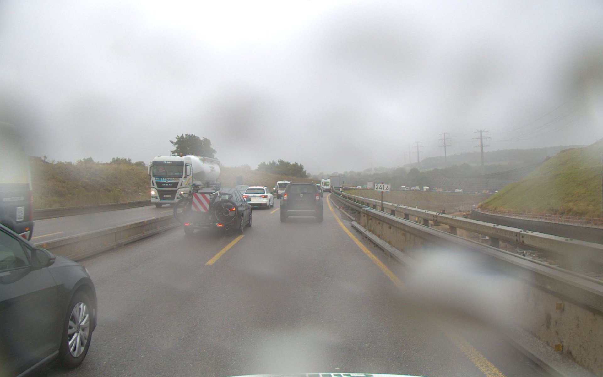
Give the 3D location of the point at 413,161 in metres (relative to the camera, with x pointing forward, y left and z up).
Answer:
(16.69, -3.53, 0.76)

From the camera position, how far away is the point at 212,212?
14603 mm

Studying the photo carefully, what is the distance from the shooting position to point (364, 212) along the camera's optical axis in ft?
55.3

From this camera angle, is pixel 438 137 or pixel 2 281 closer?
pixel 2 281

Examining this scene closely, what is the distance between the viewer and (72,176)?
47966mm

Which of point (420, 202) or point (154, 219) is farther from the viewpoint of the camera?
point (420, 202)

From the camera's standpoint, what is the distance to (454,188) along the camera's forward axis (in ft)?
54.0

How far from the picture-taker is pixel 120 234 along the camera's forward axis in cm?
1291

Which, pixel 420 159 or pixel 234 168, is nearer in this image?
pixel 234 168

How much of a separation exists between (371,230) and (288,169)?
6874 millimetres

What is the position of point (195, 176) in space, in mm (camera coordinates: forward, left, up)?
(37958, 8312, 662)

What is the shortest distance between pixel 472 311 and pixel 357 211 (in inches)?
428

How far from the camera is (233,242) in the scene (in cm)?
1420

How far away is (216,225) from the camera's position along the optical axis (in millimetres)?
13873

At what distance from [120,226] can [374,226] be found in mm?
8069

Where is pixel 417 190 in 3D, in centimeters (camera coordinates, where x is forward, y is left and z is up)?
(1661, -363, -14)

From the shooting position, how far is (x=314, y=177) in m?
16.9

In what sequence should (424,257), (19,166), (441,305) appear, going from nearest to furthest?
(441,305) → (424,257) → (19,166)

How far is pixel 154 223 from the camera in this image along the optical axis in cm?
1582

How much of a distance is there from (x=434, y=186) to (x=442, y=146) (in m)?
1.25

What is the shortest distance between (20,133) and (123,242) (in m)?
4.48

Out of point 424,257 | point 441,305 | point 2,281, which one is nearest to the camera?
point 2,281

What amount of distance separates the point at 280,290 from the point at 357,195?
31.9ft
